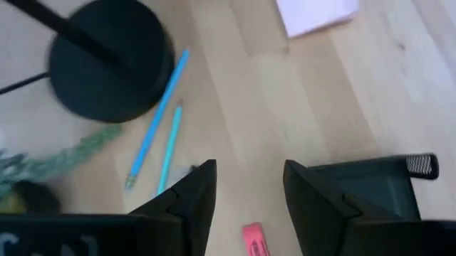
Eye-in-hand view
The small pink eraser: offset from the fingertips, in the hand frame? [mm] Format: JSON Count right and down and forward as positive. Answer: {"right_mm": 15, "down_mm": 131, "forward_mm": 88}
